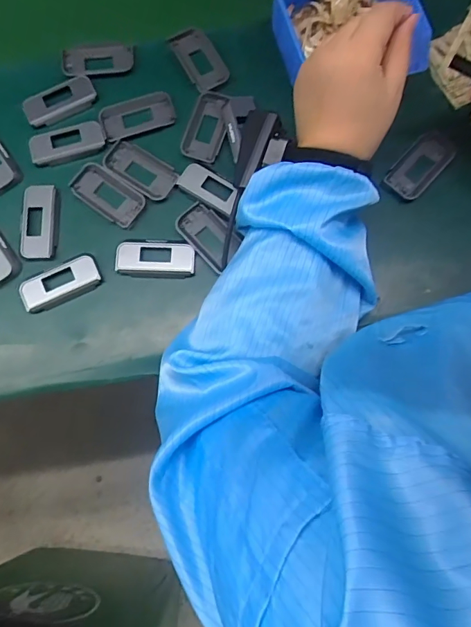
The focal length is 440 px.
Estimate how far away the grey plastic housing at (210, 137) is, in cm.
45.0
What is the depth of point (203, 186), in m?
0.429
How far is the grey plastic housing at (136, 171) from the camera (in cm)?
44.4
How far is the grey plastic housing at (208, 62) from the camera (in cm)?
46.1
